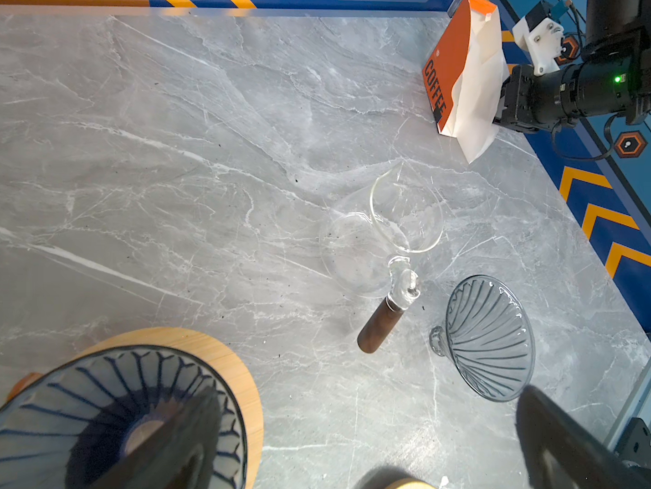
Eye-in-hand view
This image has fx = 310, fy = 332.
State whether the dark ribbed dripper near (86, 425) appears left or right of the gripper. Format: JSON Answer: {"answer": "left"}
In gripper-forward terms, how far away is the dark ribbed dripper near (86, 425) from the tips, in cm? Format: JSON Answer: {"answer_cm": 3.2}
